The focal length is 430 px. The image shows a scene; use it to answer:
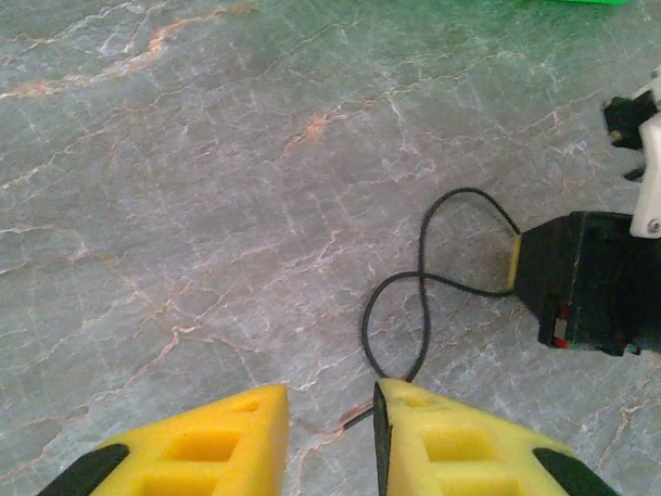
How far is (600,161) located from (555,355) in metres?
0.162

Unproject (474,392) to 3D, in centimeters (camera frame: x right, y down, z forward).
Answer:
(8.8, 8.8, 26.1)

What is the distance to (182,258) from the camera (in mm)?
237

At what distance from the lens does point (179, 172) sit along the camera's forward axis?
0.816ft

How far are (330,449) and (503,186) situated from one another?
210 mm

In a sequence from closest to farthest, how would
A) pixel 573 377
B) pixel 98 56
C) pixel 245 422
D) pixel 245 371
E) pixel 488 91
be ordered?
pixel 245 422 < pixel 245 371 < pixel 98 56 < pixel 573 377 < pixel 488 91

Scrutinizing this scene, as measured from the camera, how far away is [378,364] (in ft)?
0.822

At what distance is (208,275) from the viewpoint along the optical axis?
0.239 meters

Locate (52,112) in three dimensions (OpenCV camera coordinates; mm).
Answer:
(-159, -77, 238)

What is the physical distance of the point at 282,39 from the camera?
289 mm

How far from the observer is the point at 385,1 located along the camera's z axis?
0.321 meters

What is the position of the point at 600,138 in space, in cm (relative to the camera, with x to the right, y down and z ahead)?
(21.6, -8.8, 34.1)

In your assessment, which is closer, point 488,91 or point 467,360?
point 467,360

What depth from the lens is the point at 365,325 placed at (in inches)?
9.93

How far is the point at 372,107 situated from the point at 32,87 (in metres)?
0.208

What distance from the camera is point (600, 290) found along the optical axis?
19.2 centimetres

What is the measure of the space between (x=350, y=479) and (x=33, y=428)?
16.0 cm

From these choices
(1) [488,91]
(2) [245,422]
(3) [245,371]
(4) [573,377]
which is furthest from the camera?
(1) [488,91]

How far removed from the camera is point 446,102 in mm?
311

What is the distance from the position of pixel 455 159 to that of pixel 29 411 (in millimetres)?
289

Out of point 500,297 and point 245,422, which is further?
point 500,297

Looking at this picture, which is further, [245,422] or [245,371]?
[245,371]
